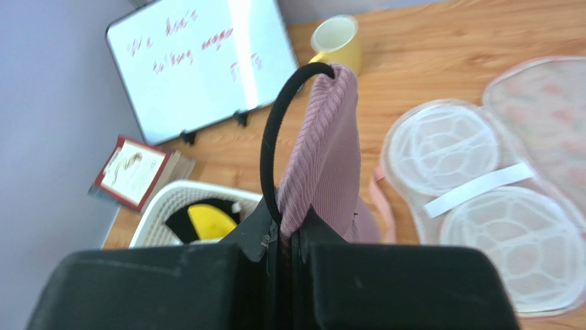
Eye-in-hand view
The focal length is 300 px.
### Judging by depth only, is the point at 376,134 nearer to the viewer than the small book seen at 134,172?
Yes.

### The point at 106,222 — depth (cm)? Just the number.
73.0

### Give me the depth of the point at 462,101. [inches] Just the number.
18.0

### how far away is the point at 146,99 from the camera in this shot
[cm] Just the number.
69.4

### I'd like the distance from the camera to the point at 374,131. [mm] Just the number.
527

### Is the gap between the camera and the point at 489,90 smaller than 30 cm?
No.

